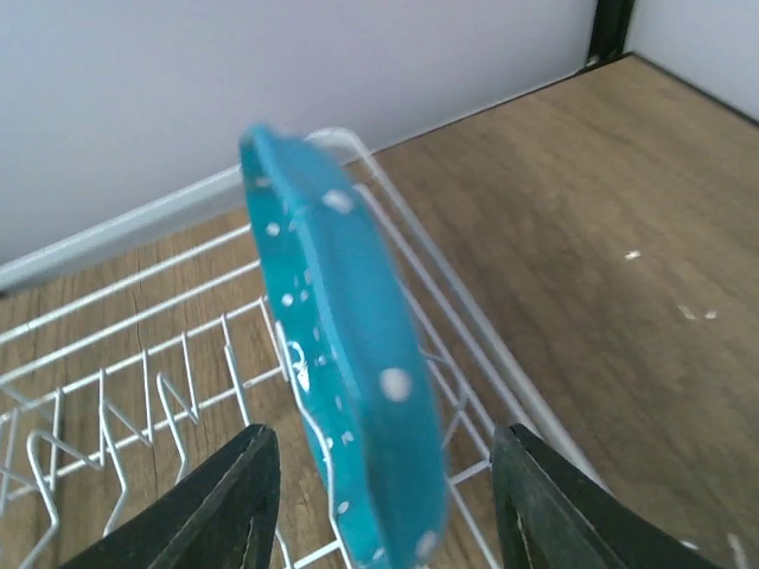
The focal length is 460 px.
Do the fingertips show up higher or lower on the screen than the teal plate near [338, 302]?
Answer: lower
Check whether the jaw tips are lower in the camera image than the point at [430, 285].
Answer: yes
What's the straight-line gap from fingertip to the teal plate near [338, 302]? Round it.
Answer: 4 cm
